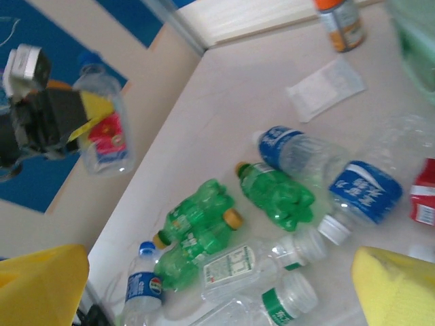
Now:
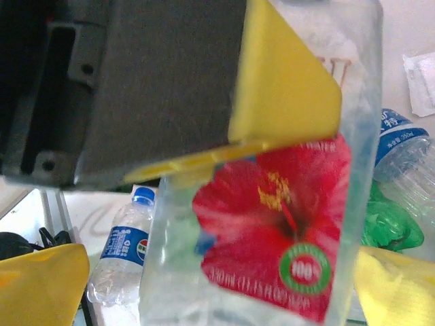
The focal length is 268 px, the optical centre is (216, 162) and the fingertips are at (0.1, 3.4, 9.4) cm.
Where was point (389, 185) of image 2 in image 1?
[287, 170]
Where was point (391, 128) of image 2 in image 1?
[278, 136]
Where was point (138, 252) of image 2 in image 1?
[152, 288]
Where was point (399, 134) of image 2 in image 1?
[283, 139]
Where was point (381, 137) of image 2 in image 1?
[274, 144]
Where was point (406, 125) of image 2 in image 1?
[286, 132]
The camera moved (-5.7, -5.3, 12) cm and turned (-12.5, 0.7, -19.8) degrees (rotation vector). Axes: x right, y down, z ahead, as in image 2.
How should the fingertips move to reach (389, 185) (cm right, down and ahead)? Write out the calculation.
In image 1: (287, 170)
Lens distortion: small
With the camera's turn undone = (287, 170) rotated by (12.5, -0.7, 19.8) degrees = (287, 136)
Parallax in x = 287 - 389 = -102 px
Pixels from centre = 287 - 216 = 71 px
Depth = (focal length × move right - pixels from centre × move ahead) / parallax = (268 × (-5.7) - 71 × 12) / (-102) = (-1527.6 - 852) / (-102) = -2379.6 / (-102) = 23.3 cm
Right of the camera ≈ 15.2 cm
Down from the camera ≈ 1.9 cm
Offset = (right, down, depth) - fingertips = (15.2, 1.9, 23.3) - (0.1, 3.4, 9.4) = (15.1, -1.5, 13.9) cm
Between the fingers? no
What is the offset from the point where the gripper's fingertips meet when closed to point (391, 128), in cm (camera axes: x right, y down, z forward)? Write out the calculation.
In image 1: (278, 136)
Lens distortion: small
With the camera's turn undone = (278, 136) rotated by (12.5, -0.7, 19.8) degrees = (292, 99)
Parallax in x = 292 - 391 = -99 px
Pixels from centre = 292 - 216 = 76 px
Depth = (focal length × move right - pixels from centre × move ahead) / parallax = (268 × (-5.7) - 76 × 12) / (-99) = (-1527.6 - 912) / (-99) = -2439.6 / (-99) = 24.6 cm
Right of the camera ≈ 16.3 cm
Down from the camera ≈ -3.3 cm
Offset = (right, down, depth) - fingertips = (16.3, -3.3, 24.6) - (0.1, 3.4, 9.4) = (16.2, -6.7, 15.2) cm
Between the fingers? no
